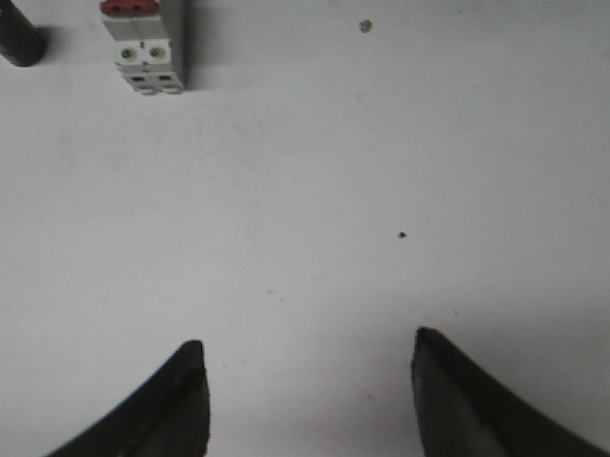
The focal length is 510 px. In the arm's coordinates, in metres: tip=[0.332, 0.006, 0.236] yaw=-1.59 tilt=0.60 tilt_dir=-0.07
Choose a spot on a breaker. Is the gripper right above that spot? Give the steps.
Breaker: pixel (145, 43)
Going straight down, the gripper lands at: (306, 365)
Error right in the image ≈ -0.098 m
Error up in the image ≈ 0.200 m
Image right, in the arm's axes = (cos(yaw), sin(yaw)) = (cos(-1.59), sin(-1.59)) = (-0.019, -1.000)
Image up, in the arm's axes = (-sin(yaw), cos(yaw)) = (1.000, -0.019)
Move = error right × image right + error up × image up = -0.098 × (-0.019, -1.000) + 0.200 × (1.000, -0.019) = (0.202, 0.094) m
Goal = tip + move = (0.332, 0.006) + (0.202, 0.094) = (0.534, 0.100) m
Length of the move = √(0.202² + 0.094²) = 0.223 m
Lined up (within 0.02 m)? 0.223 ≥ 0.02, so no
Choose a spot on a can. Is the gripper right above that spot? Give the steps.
Can: pixel (9, 31)
Going straight down, the gripper lands at: (306, 365)
Error right in the image ≈ -0.187 m
Error up in the image ≈ 0.214 m
Image right, in the arm's axes = (cos(yaw), sin(yaw)) = (cos(-1.59), sin(-1.59)) = (-0.019, -1.000)
Image up, in the arm's axes = (-sin(yaw), cos(yaw)) = (1.000, -0.019)
Move = error right × image right + error up × image up = -0.187 × (-0.019, -1.000) + 0.214 × (1.000, -0.019) = (0.218, 0.183) m
Goal = tip + move = (0.332, 0.006) + (0.218, 0.183) = (0.550, 0.189) m
Length of the move = √(0.218² + 0.183²) = 0.285 m
Lined up (within 0.02 m)? 0.285 ≥ 0.02, so no
